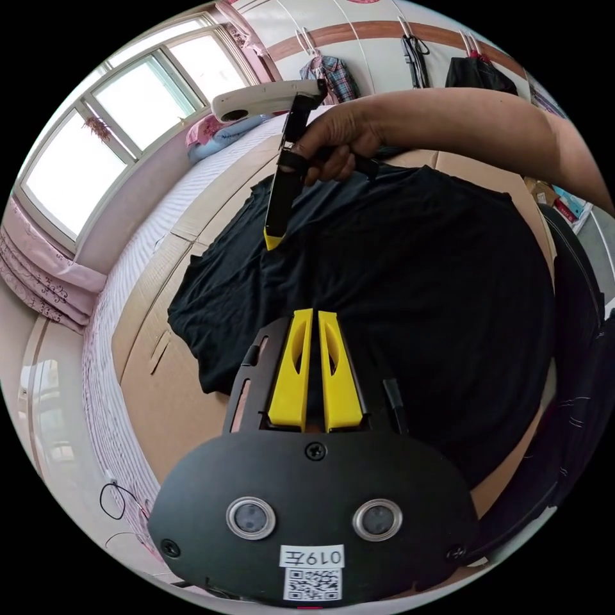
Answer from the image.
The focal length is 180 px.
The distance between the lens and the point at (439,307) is 19.7 cm.
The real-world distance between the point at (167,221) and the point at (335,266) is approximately 112.2 cm.
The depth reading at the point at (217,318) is 31.1 cm.
